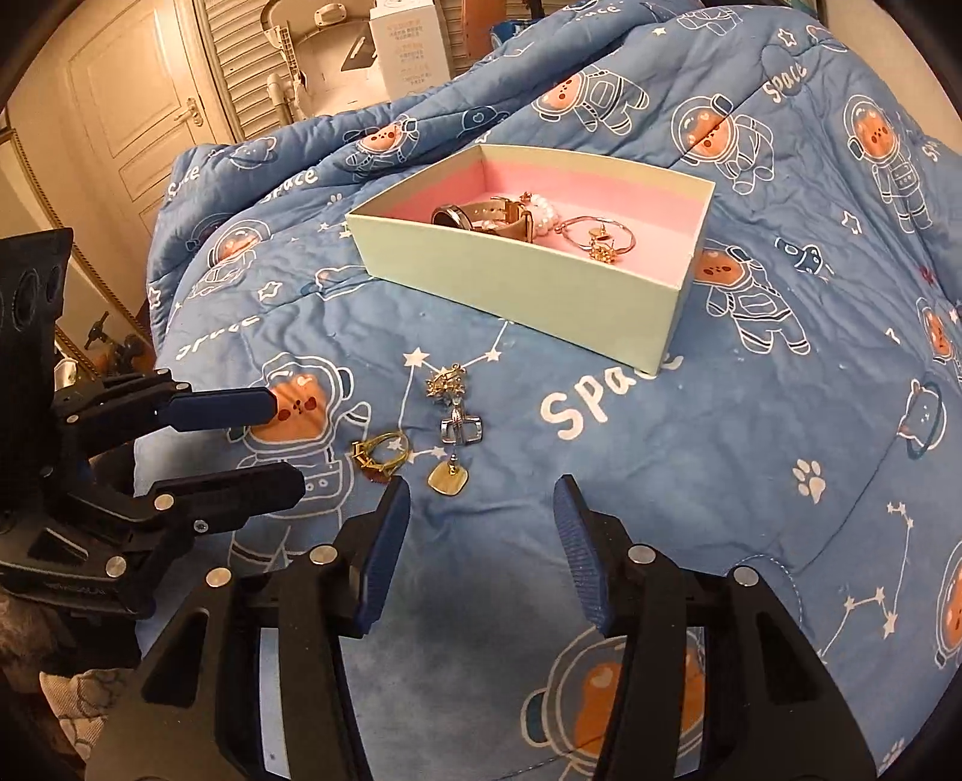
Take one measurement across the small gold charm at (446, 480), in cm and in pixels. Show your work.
Actual size ≈ 1.4 cm
Opposite edges: (436, 491), (461, 465)
Apparent size = sqrt((461 - 436)^2 + (491 - 465)^2) = 36 px
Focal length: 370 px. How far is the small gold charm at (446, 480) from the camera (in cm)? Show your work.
Distance = focal length * actual size / apparent size = 370 * 1.4 / 36 = 14.4 cm
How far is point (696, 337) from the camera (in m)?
0.164
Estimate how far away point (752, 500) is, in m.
0.112
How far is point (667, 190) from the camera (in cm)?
21.0
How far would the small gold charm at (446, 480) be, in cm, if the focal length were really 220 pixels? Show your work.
Distance = focal length * actual size / apparent size = 220 * 1.4 / 36 = 8.6 cm
